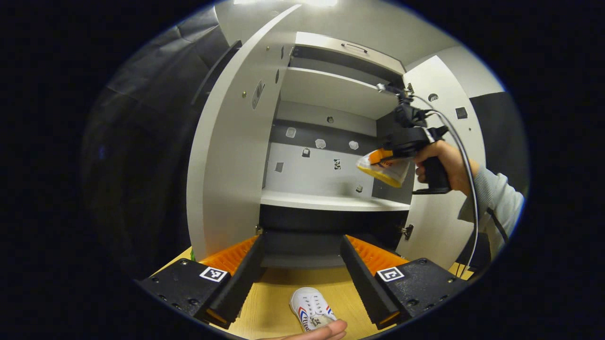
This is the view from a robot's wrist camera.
true distance the cabinet @ [227, 156] to the spot at pixel [270, 220] (inches) ... 19.4
which nearer the spot at pixel [280, 147] or the cabinet @ [227, 156] ... cabinet @ [227, 156]
deeper of the spot at pixel [270, 220] and the spot at pixel [203, 251] ... spot at pixel [270, 220]
